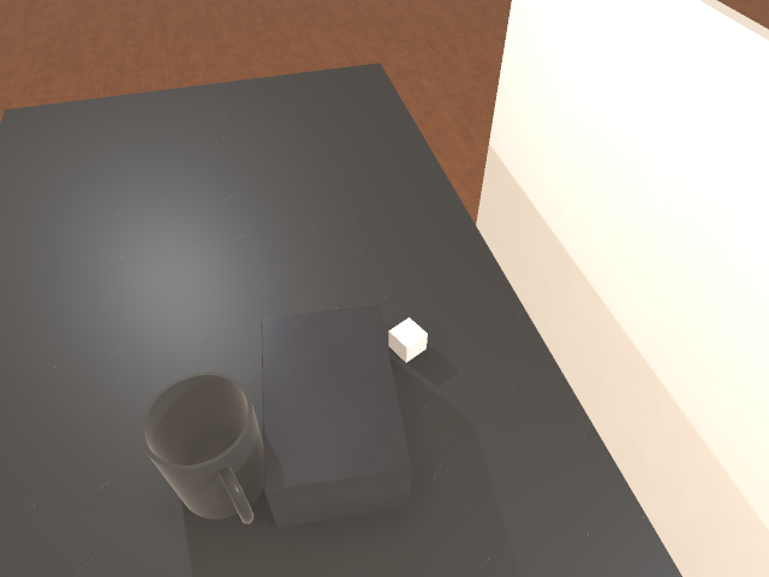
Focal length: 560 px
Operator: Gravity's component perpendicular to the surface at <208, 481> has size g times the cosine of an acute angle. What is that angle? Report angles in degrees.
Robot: 89°.
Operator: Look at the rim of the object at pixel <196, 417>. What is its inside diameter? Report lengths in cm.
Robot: 7.9cm.
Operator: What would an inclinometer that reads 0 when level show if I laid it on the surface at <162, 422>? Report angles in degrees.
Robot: 89°.
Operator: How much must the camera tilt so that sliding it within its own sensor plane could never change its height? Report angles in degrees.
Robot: 43°.
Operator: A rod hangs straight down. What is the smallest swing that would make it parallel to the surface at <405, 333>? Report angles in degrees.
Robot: 89°.
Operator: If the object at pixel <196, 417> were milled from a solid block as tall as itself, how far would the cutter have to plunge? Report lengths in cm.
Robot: 10.0cm.
